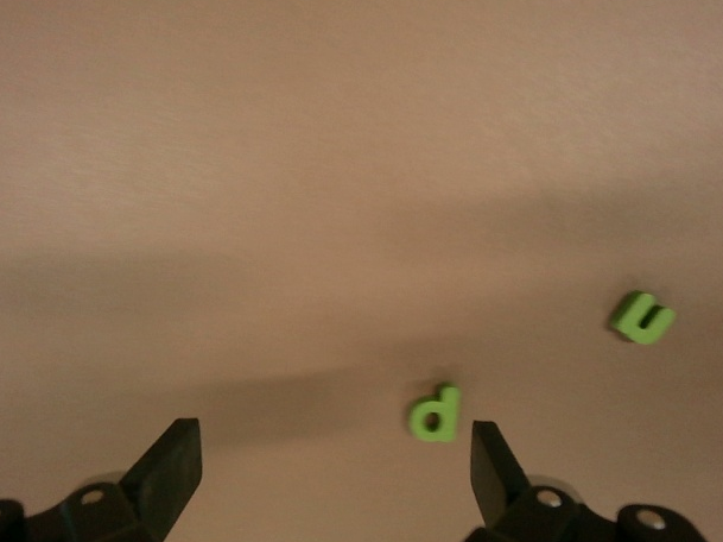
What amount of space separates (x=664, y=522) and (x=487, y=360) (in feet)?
0.514

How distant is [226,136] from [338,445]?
0.175 meters

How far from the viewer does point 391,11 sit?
218mm

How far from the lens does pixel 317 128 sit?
22.7 cm

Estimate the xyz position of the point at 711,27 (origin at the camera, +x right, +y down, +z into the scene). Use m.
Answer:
(0.170, -0.118, 0.221)

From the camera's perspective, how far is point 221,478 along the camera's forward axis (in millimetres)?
259

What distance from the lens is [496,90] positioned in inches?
8.86

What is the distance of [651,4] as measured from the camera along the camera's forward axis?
0.718 ft

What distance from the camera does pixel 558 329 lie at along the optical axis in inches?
9.72

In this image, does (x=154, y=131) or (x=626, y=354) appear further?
(x=626, y=354)

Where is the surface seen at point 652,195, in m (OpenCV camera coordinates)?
(0.150, -0.039, 0.235)

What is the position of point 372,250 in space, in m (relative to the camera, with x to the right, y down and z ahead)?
(0.006, -0.011, 0.238)

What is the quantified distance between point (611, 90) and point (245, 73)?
181 millimetres

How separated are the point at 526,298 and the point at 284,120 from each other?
15.5 centimetres

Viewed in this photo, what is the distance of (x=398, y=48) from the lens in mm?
221

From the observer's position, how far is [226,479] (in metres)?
0.259

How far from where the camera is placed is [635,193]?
23.5 cm

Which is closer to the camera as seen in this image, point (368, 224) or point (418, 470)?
point (368, 224)

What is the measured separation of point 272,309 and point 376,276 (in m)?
0.058

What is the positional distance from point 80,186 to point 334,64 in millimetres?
140
